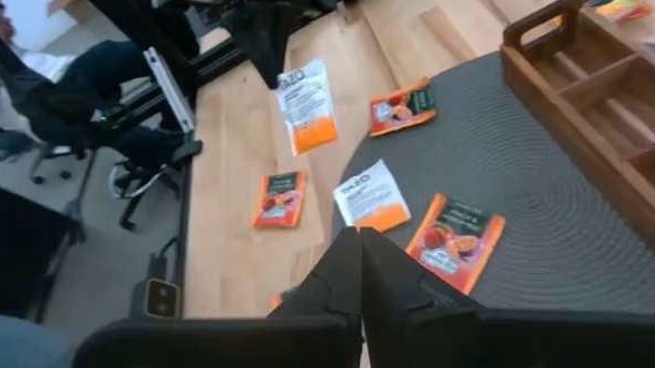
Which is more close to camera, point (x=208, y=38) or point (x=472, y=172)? Point (x=472, y=172) is closer to the camera.
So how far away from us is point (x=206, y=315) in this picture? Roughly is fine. Roughly 41 centimetres.
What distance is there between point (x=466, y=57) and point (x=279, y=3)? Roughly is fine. Roughly 23 centimetres.
